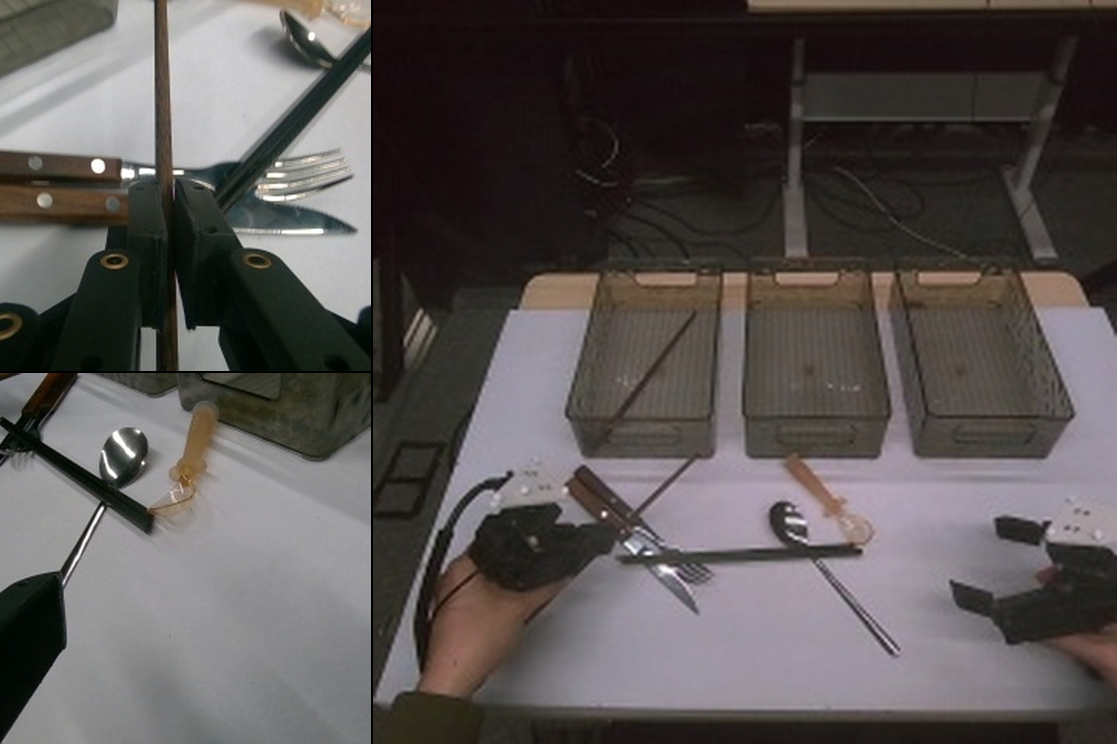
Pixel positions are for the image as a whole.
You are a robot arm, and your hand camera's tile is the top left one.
From the lens, the surface at 354,138 is about 21.1 centimeters away.
Along the camera's viewing axis, the black chopsticks near 301,116 is 19.9 centimeters out.
Looking through the camera, the surface at 370,101 is about 23.1 centimeters away.
